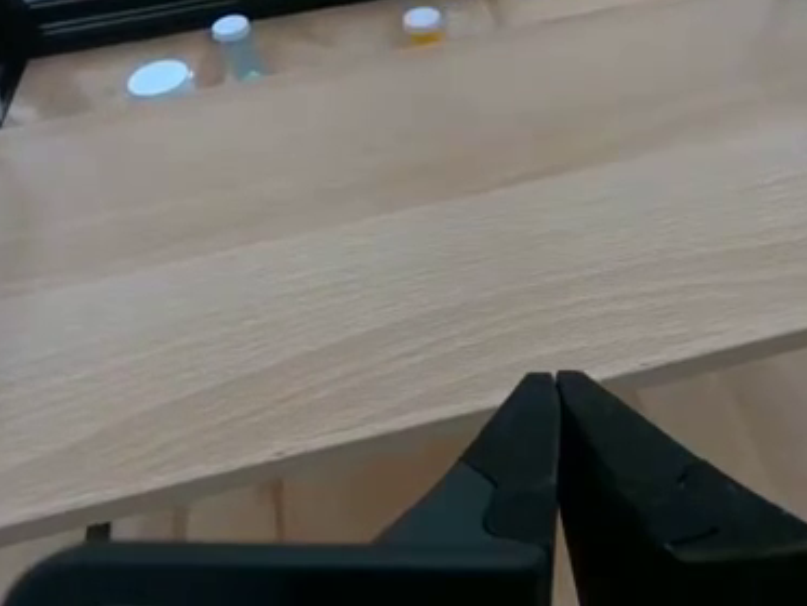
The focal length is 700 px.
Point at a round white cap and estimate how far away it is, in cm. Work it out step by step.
Position in the image: (161, 76)
Endpoints: (127, 88), (189, 68)
Size in pixels = √((189 - 127)² + (88 - 68)²) = 65 px
Real size ≈ 3.9 cm
Distance = focal length · real size / size in pixels = 700 · 3.9 / 65 = 42.0 cm
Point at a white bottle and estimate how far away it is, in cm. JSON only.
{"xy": [232, 33], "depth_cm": 51.6}
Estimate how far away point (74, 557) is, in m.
0.035
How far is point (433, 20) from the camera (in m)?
0.503
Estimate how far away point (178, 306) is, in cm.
23.5
